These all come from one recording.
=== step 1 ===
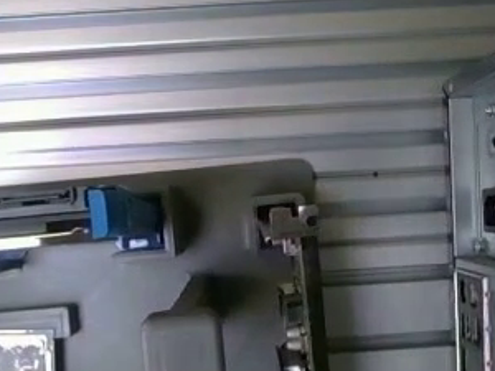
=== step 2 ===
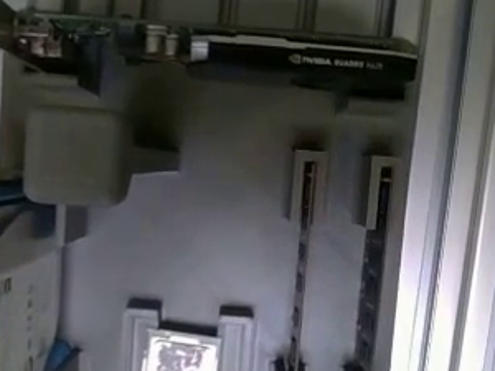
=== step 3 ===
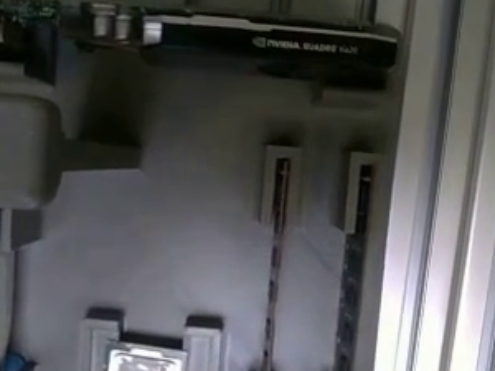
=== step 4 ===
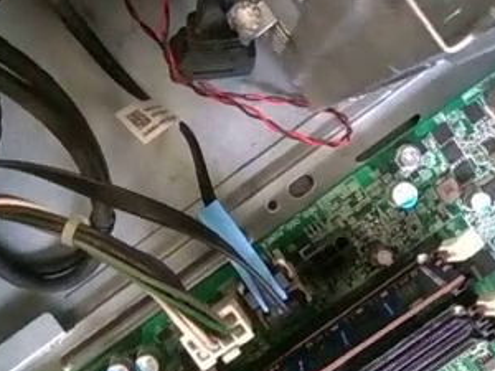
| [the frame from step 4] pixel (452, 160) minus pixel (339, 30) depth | 10cm |
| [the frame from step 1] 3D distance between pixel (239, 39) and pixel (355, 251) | 14cm |
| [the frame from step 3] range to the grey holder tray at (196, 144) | 30cm |
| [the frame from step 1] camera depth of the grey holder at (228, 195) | 37cm |
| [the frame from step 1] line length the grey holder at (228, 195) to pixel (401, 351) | 14cm |
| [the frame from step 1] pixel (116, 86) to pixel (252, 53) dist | 8cm |
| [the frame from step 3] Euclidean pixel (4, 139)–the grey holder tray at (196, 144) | 14cm |
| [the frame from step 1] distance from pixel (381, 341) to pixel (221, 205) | 12cm |
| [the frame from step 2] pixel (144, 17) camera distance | 33cm |
